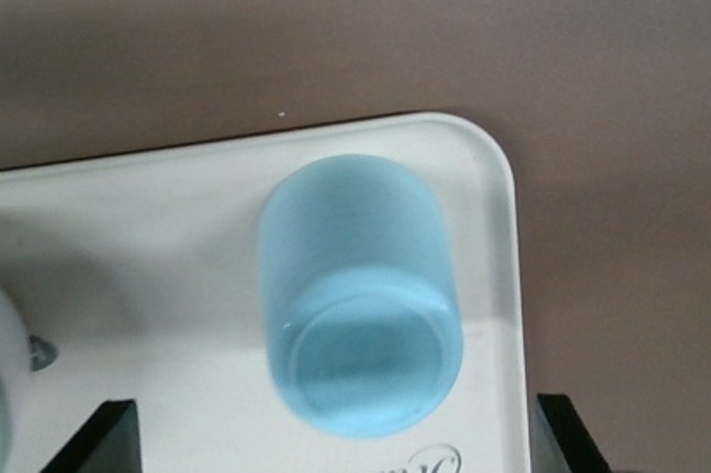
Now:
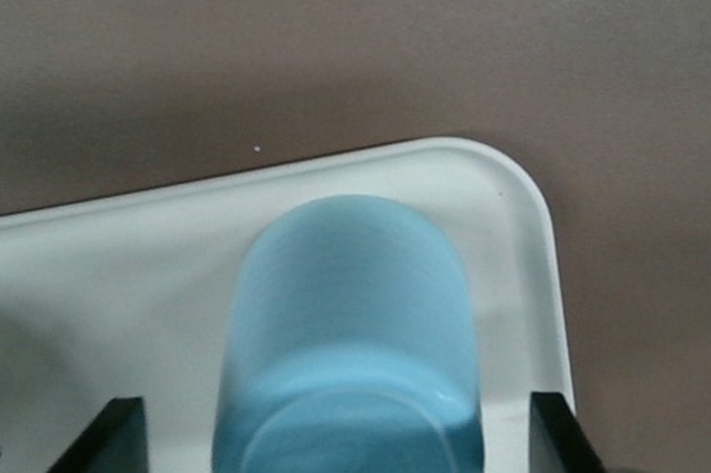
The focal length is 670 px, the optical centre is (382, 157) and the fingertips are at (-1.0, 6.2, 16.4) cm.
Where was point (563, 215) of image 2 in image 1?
[522, 176]
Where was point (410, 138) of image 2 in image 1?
[405, 112]
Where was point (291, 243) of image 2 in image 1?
[313, 192]
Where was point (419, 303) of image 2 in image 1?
[419, 239]
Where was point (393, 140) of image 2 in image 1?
[391, 112]
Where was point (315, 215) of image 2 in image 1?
[331, 171]
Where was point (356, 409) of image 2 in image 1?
[378, 310]
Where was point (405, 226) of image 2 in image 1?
[401, 181]
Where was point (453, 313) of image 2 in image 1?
[440, 249]
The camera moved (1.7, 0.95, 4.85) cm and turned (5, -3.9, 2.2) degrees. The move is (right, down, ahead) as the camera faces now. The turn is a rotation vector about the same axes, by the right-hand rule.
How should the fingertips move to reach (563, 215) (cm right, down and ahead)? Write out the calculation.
Same point in image 1: (522, 176)
Lens distortion: small
Corrected for the turn = (522, 176) rotated by (-5, 3.9, -2.2) degrees = (573, 229)
Disparity in y = 229 − 215 = 14 px
Pixels from centre = 229 − 157 = 72 px
Depth = (focal length × move down − pixels from centre × move ahead) ÷ disparity = (670 × 0.95 − 72 × 4.85) ÷ 14 = (636.5 − 349.2) ÷ 14 = 287.3 ÷ 14 = 20.5 cm
Right of the camera = (x − centre x) × depth ÷ focal length = (563 − 382) × 20.5 ÷ 670 = 5.5 cm
Down from the camera = (y − centre y) × depth ÷ focal length = (215 − 157) × 20.5 ÷ 670 = 1.8 cm
Offset = (right, down, depth) − fingertips = (5.5, 1.8, 20.5) − (-1.0, 6.2, 16.4) = (6.5, -4.4, 4.1) cm
Between the fingers? no
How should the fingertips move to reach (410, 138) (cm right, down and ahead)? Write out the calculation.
Same point in image 1: (405, 112)
Lens distortion: small
Corrected for the turn = (405, 112) rotated by (-5, 3.9, -2.2) degrees = (450, 169)
Disparity in x = 450 − 410 = 40 px
Pixels from centre = 450 − 382 = 68 px
Depth = (focal length × move right − pixels from centre × move ahead) ÷ disparity = (670 × 1.7 − 68 × 4.85) ÷ 40 = (1139 − 329.8) ÷ 40 = 809.2 ÷ 40 = 20.2 cm
Right of the camera = (x − centre x) × depth ÷ focal length = (410 − 382) × 20.2 ÷ 670 = 0.8 cm
Down from the camera = (y − centre y) × depth ÷ focal length = (138 − 157) × 20.2 ÷ 670 = -0.6 cm
Offset = (right, down, depth) − fingertips = (0.8, -0.6, 20.2) − (-1.0, 6.2, 16.4) = (1.8, -6.8, 3.8) cm
Between the fingers? no
